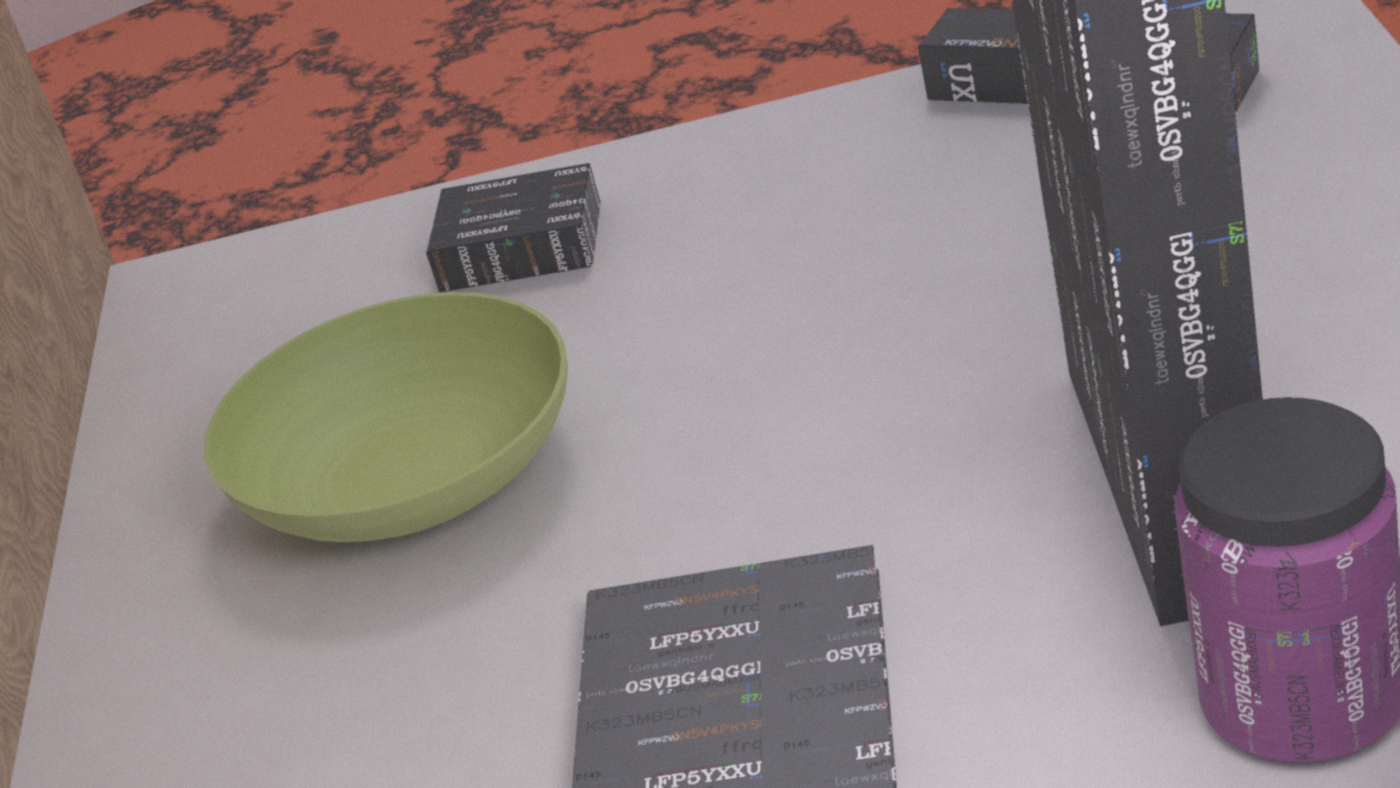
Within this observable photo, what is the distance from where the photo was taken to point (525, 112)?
9.528ft

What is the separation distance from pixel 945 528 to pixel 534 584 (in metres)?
0.189

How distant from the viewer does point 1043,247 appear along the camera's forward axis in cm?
121.0

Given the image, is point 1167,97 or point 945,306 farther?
point 945,306

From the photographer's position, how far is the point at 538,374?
3.842 feet

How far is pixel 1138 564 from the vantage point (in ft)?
3.242

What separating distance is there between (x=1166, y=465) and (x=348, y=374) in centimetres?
47.3

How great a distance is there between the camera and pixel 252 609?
1.101 metres

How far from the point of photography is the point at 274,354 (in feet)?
3.920

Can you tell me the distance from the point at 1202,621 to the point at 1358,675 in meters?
0.059

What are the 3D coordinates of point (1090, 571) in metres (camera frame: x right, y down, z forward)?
(0.166, 0.076, 0.995)

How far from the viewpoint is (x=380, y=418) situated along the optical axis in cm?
120.3

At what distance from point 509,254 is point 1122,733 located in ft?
1.664

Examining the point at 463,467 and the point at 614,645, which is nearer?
the point at 614,645

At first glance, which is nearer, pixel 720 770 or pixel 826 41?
pixel 720 770

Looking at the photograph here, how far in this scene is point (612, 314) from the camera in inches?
49.10

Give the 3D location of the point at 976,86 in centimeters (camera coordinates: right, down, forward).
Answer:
(15.9, -17.7, 134.4)
